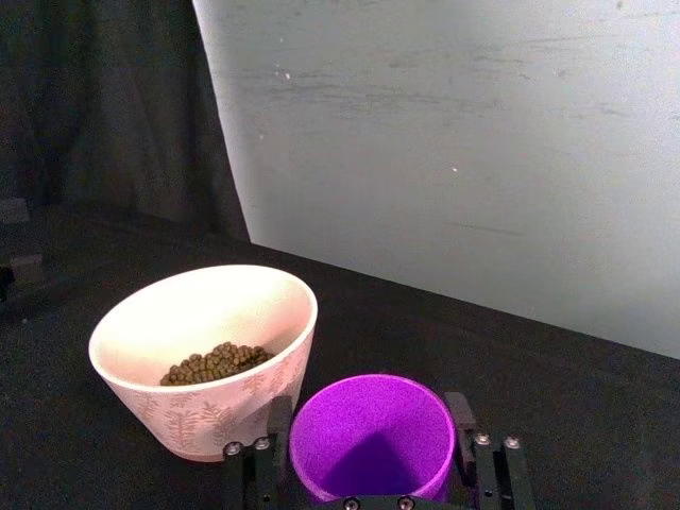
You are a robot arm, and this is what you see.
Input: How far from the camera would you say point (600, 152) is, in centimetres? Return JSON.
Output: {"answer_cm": 53.5}
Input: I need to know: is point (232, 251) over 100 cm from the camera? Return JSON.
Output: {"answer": false}
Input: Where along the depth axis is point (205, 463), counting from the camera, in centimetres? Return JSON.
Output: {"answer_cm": 24.9}
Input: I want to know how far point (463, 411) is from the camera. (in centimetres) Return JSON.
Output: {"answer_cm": 14.6}
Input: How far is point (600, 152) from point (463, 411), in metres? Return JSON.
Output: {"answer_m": 0.523}
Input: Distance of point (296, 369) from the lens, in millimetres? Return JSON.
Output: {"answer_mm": 238}
